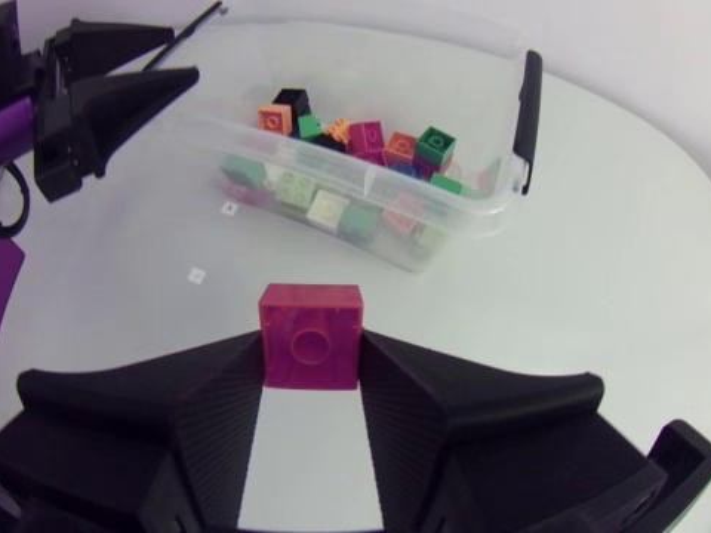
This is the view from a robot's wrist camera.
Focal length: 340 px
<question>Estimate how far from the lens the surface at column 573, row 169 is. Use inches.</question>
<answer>13.5</answer>
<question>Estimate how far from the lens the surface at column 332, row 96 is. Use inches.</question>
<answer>15.6</answer>
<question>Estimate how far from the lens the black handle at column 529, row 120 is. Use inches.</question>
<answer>5.9</answer>
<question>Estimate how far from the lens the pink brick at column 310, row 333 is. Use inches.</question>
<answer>3.7</answer>
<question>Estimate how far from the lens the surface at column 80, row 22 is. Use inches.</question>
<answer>4.9</answer>
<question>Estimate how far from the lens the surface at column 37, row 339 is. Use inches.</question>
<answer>12.4</answer>
